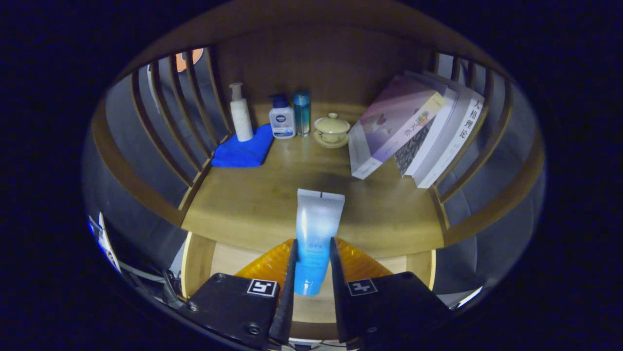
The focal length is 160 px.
<question>Along the viewing direction, how far away is the blue-and-white squeeze tube at (x=314, y=234)?</question>
<answer>roughly 5.5 inches</answer>
<question>Which is farther away in this picture, the wooden worktop at (x=253, y=204) or the folded blue cloth at (x=243, y=151)?</question>
<answer>the folded blue cloth</answer>
<question>How far is the folded blue cloth at (x=243, y=151) located from the blue-and-white squeeze tube at (x=314, y=234)?</question>
<answer>roughly 11.2 inches</answer>
<question>How far is the wooden worktop at (x=253, y=204) located from point (x=306, y=156)?</question>
<answer>roughly 6.7 inches</answer>
<question>hey which is further back, point (x=432, y=207) or the saucer at (x=332, y=146)</question>
<answer>the saucer at (x=332, y=146)</answer>
